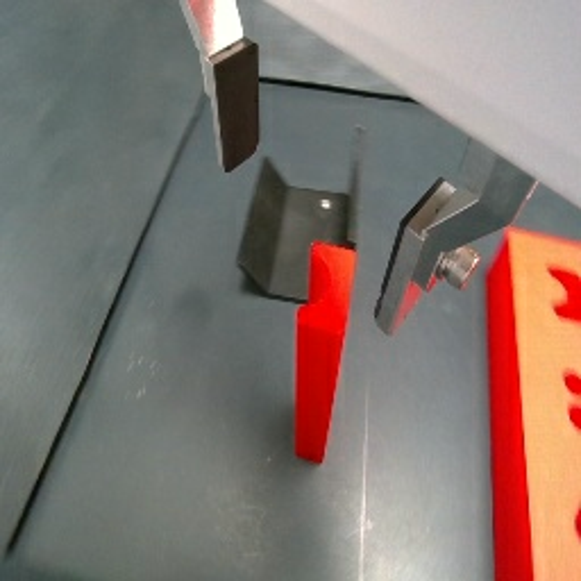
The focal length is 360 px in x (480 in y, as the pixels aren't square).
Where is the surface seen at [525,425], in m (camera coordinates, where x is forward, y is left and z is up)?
(0.242, -0.166, -0.068)

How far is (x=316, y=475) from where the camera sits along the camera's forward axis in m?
0.279

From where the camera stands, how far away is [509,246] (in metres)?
0.317

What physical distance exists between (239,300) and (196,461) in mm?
122

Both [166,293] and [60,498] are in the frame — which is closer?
[60,498]

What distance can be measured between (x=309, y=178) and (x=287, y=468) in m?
0.262

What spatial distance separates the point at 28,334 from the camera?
28.9cm

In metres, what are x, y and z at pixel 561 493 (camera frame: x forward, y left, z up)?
(0.222, -0.175, -0.095)

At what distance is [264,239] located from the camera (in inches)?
14.25

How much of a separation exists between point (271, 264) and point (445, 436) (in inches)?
7.75

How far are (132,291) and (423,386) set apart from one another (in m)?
0.288

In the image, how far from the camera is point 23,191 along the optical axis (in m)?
0.314

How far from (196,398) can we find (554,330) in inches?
11.57

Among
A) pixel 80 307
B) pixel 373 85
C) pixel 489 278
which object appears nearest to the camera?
pixel 80 307

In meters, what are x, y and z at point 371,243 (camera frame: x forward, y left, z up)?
(0.386, -0.095, 0.040)

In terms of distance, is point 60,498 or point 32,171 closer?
point 60,498

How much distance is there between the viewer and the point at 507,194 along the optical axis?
8.6 cm

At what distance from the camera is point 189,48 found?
516 millimetres

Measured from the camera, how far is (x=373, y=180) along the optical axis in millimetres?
431

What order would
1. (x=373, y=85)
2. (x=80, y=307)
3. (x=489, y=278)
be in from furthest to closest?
(x=373, y=85) > (x=489, y=278) > (x=80, y=307)

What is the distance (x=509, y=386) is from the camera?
271mm

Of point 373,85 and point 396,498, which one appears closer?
point 396,498

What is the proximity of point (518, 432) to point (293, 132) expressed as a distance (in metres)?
0.361
